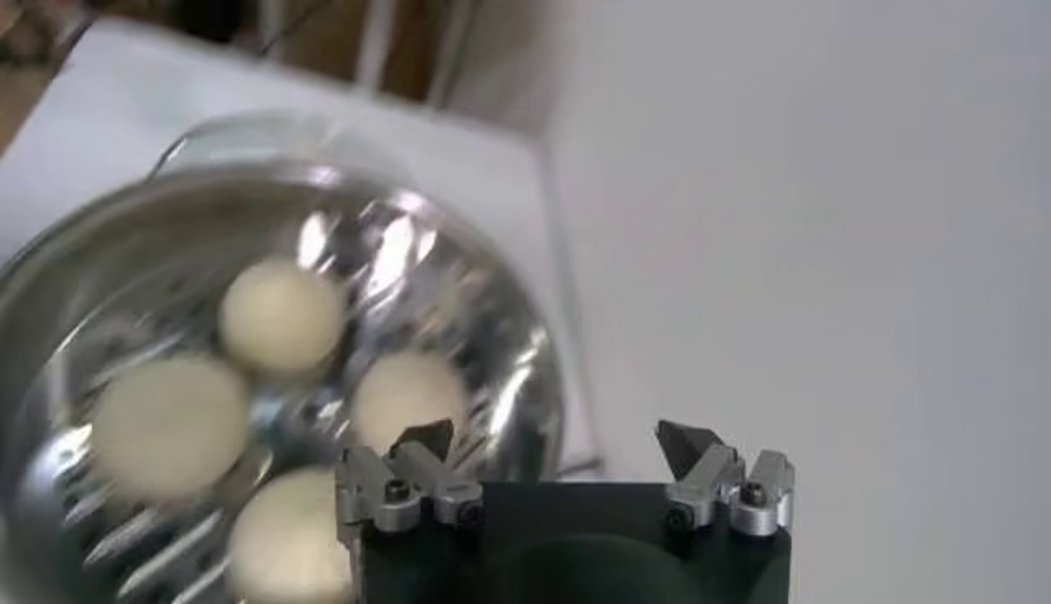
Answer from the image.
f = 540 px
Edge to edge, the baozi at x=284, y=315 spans 7.4 cm.
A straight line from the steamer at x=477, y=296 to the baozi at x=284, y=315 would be 13.3 cm long.
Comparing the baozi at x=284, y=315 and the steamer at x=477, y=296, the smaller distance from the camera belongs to the baozi.
